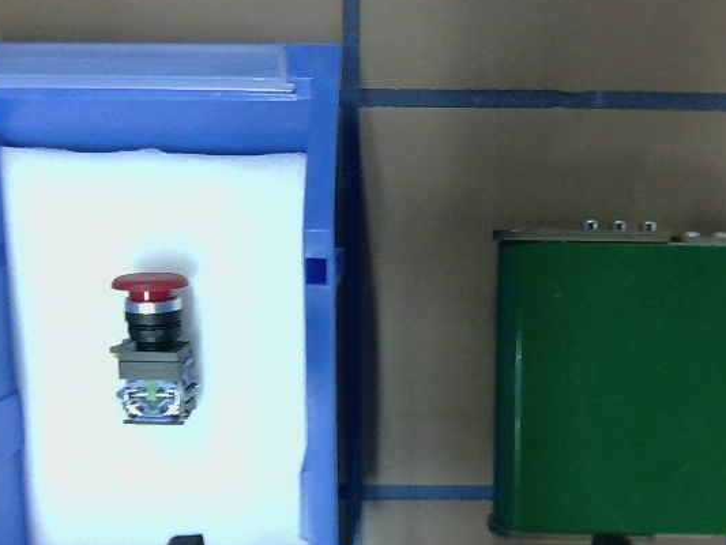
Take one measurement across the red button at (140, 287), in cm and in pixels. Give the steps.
Actual span ≈ 3.5 cm
Opposite edges: (112, 287), (184, 287)
Apparent span = 184 - 112 = 72 px
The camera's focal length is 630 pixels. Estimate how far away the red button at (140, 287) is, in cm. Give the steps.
Distance from the camera = focal length · actual span / apparent span = 630 · 3.5 / 72 = 30.6 cm
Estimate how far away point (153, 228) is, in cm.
34.8
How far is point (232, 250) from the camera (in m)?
0.349
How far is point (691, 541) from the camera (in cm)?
40.3
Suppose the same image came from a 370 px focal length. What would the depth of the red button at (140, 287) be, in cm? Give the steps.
Distance from the camera = focal length · actual span / apparent span = 370 · 3.5 / 72 = 18.0 cm
